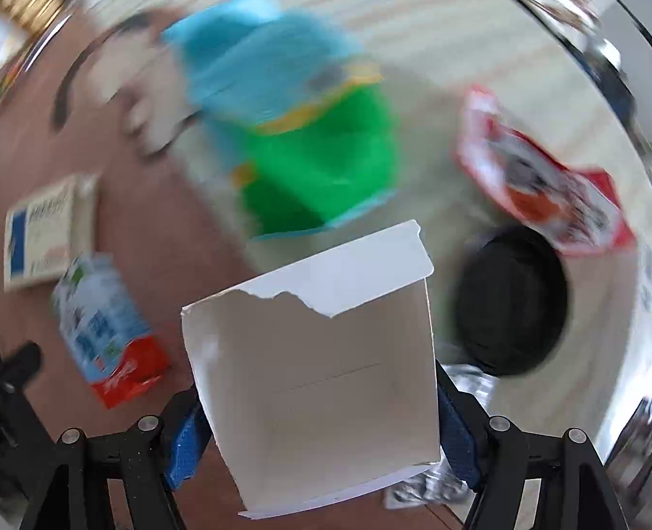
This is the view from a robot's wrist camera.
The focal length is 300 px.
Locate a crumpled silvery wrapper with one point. column 436, row 482
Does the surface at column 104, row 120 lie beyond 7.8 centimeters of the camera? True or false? true
